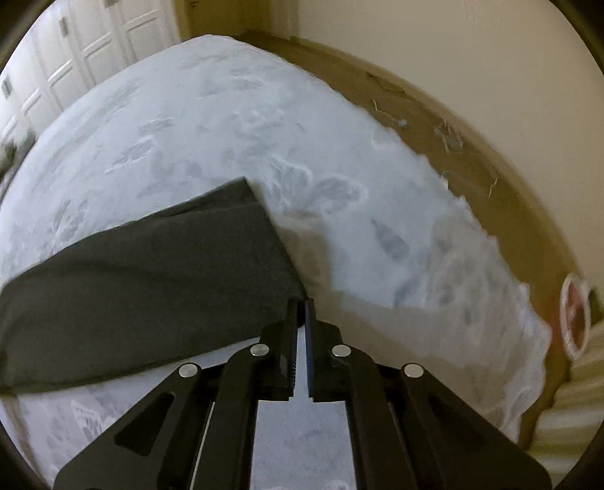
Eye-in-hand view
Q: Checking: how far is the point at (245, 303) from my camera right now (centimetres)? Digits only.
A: 13
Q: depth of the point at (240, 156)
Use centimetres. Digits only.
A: 20
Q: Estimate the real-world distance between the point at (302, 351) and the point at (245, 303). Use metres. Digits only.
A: 0.04
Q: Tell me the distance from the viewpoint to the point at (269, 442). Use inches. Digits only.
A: 4
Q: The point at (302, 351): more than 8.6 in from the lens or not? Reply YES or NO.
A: NO
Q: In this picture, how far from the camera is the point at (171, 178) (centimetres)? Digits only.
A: 19
